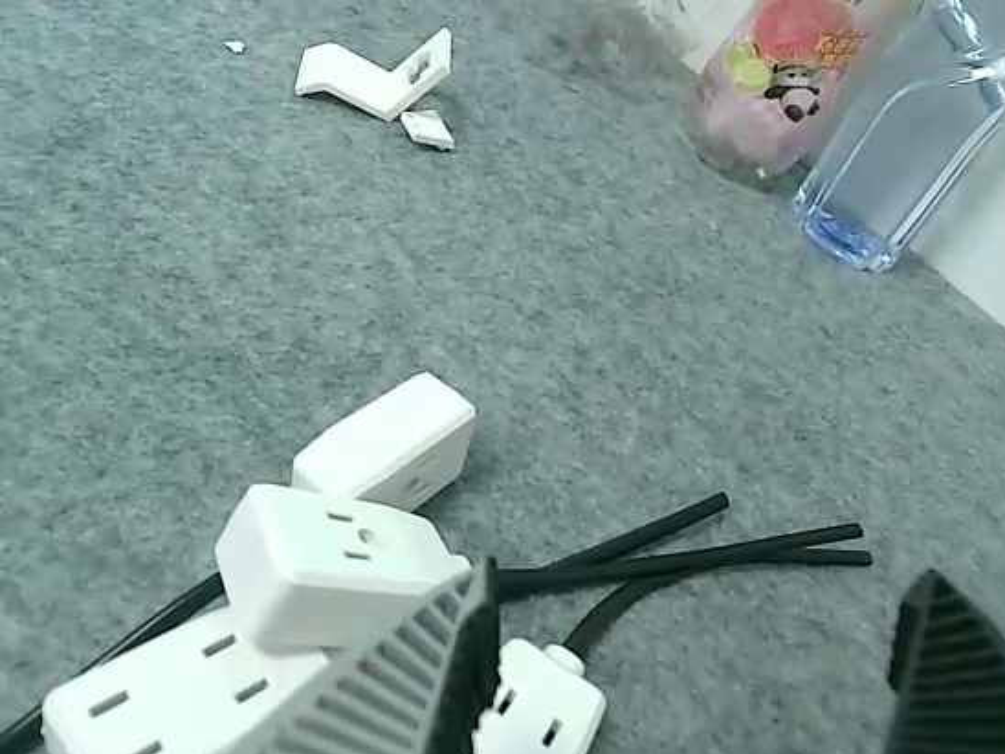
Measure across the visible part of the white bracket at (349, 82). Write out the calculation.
Actual size ≈ 5.2 cm
Edges: (294, 89), (450, 70)
Size in the image = √((450 - 294)² + (89 - 70)²) = 157 px
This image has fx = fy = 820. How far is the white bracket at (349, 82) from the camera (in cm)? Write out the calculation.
Distance from the camera = focal length · actual size / size in the image = 820 · 5.2 / 157 = 27.2 cm
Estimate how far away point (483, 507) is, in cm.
20.5
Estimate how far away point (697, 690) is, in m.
0.20
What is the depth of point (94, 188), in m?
0.22
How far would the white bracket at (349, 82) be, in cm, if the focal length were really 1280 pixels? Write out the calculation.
Distance from the camera = focal length · actual size / size in the image = 1280 · 5.2 / 157 = 42.4 cm
